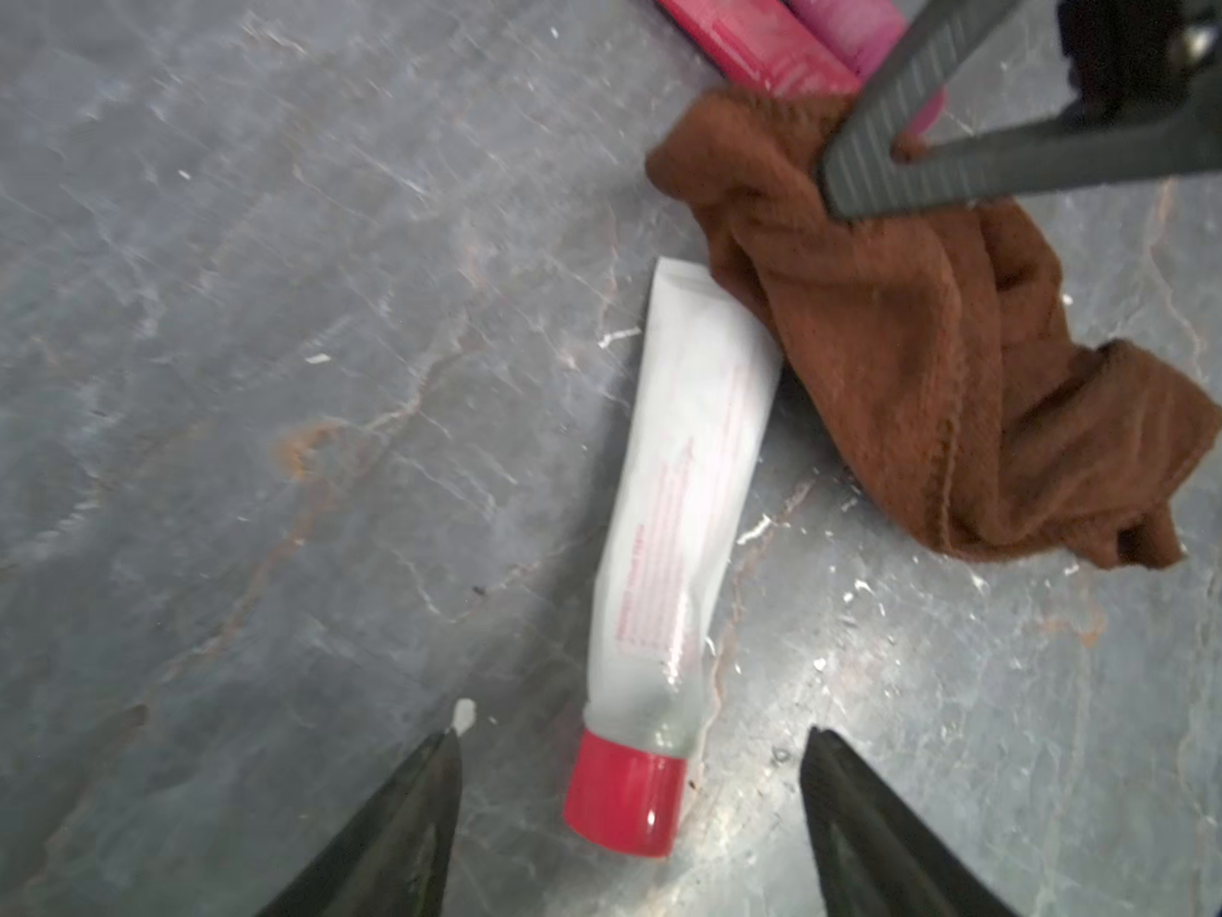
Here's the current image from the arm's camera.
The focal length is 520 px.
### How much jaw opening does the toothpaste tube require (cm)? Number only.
3.3

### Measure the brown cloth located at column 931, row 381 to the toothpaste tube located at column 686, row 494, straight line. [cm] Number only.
6.7

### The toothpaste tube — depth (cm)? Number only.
13.5

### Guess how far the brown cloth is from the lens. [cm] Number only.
13.0

